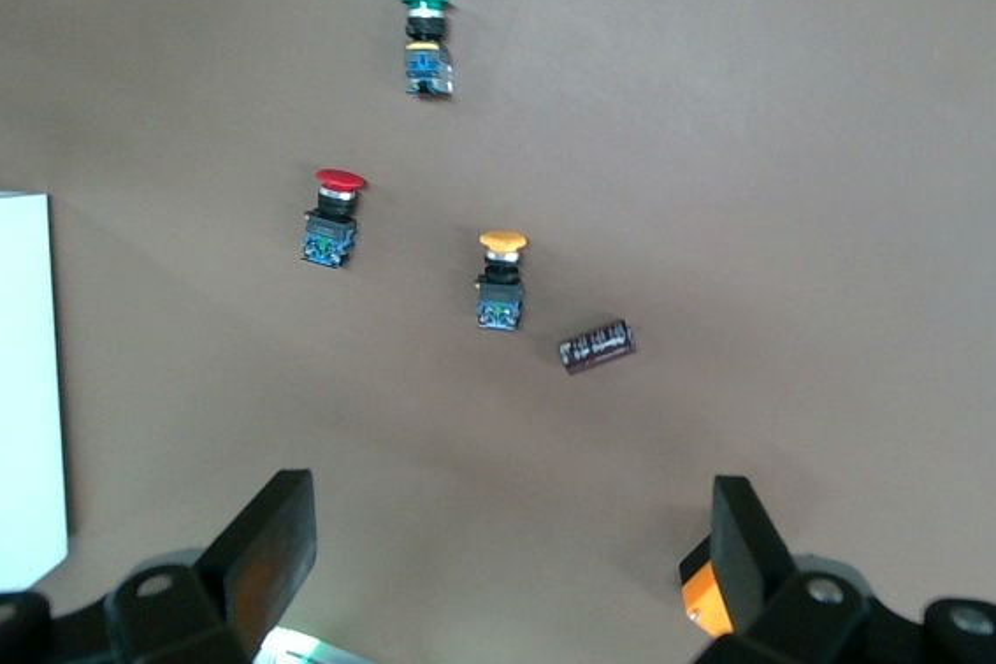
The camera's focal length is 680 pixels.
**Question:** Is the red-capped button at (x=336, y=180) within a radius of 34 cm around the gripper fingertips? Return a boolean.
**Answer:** False

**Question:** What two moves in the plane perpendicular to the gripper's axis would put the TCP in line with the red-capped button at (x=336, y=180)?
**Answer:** 17.3 cm to the left, 6.7 cm up

